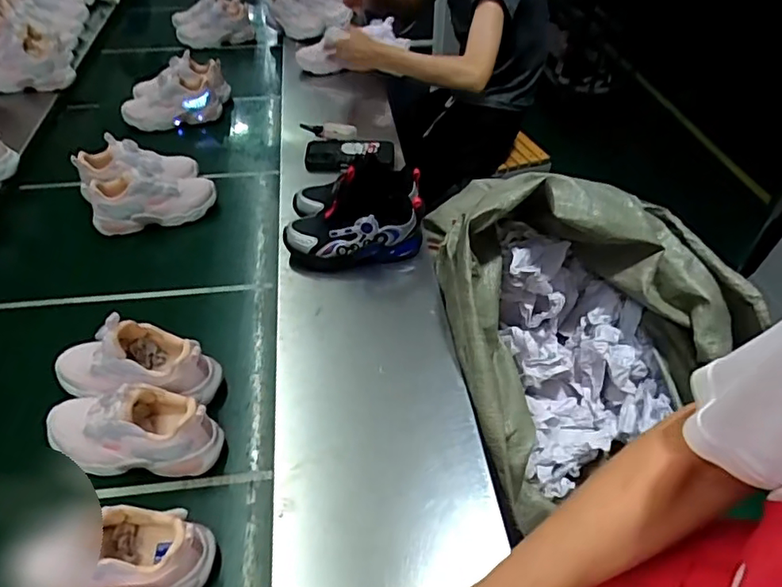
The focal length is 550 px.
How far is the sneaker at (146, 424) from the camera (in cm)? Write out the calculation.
Edges: (46, 428), (223, 431)
Actual span across the line of sight ≈ 20.3 cm
Span in the image = √((223 − 46)² + (431 − 428)²) = 177 px
Depth = focal length × actual span ÷ span in the image = 550 × 20.3 ÷ 177 = 63.1 cm
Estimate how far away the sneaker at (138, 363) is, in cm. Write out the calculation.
Edges: (54, 362), (222, 372)
Actual span across the line of sight ≈ 20.9 cm
Span in the image = √((222 − 54)² + (372 − 362)²) = 168 px
Depth = focal length × actual span ÷ span in the image = 550 × 20.9 ÷ 168 = 68.4 cm
